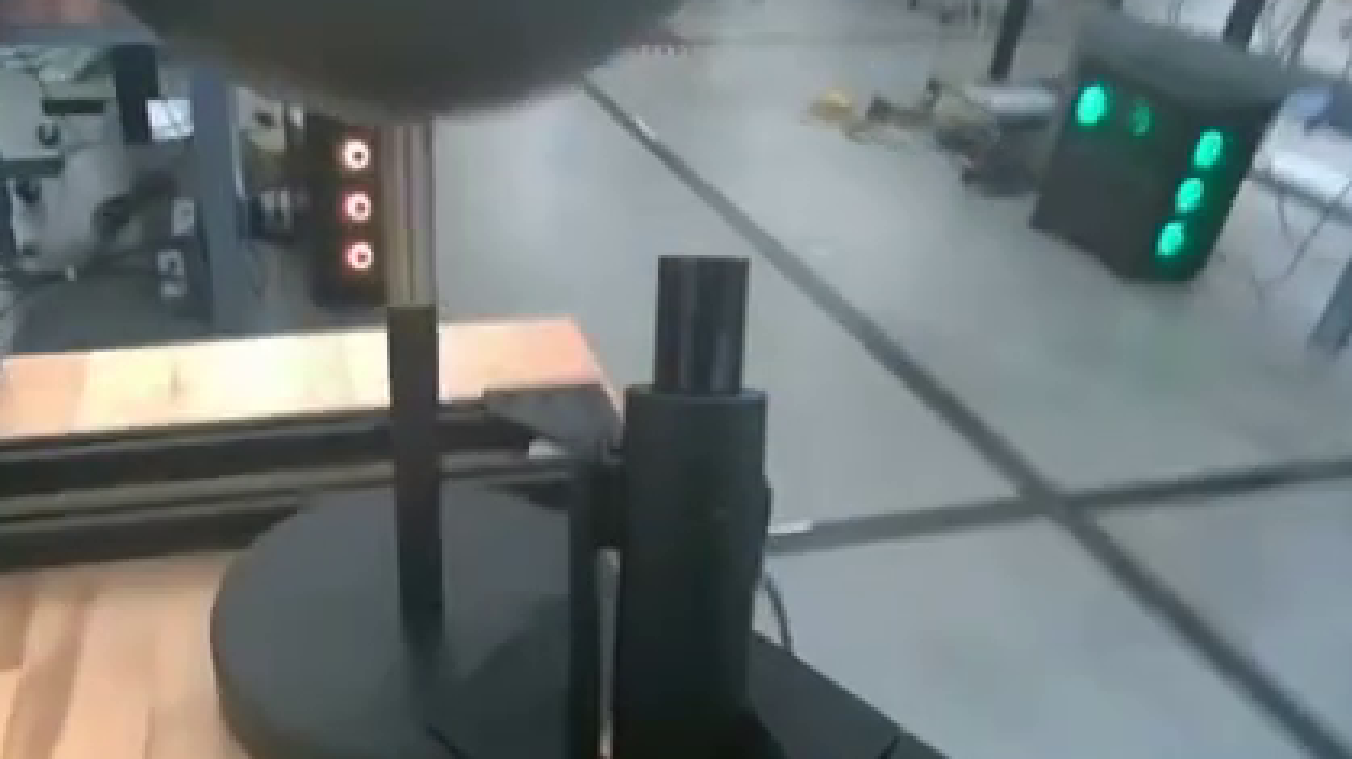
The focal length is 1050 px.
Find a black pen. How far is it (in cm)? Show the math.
Pixel: (688, 663)
Opposite edges: (617, 666), (746, 672)
Span in pixels = √((746 - 617)² + (672 - 666)²) = 129 px
Actual span ≈ 1.0 cm
Depth = focal length × actual span / span in pixels = 1050 × 1.0 / 129 = 8.1 cm
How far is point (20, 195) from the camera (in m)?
2.70
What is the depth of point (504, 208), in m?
3.09
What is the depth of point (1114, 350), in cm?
245.9
